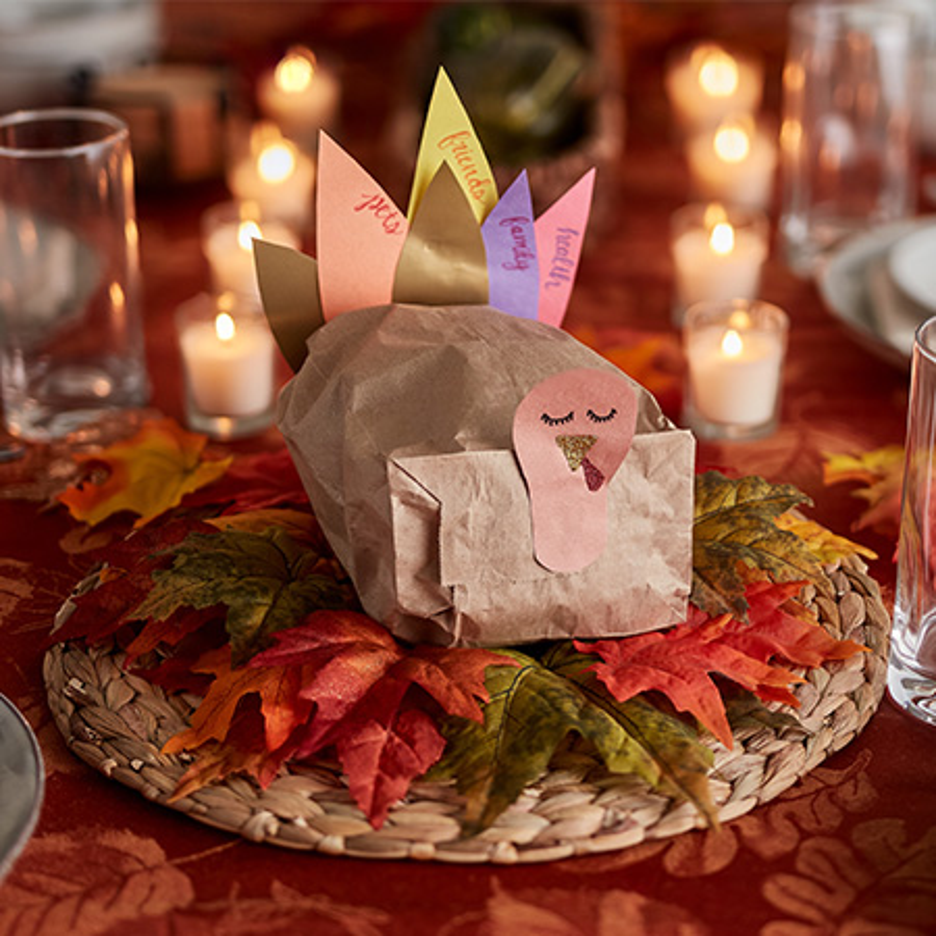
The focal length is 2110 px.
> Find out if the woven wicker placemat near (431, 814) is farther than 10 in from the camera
Yes.
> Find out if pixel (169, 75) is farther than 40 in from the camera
Yes.
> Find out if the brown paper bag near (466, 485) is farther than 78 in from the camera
No.
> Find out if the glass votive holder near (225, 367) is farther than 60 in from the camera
No.
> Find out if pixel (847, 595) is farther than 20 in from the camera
Yes.
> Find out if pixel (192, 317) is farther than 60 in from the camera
No.
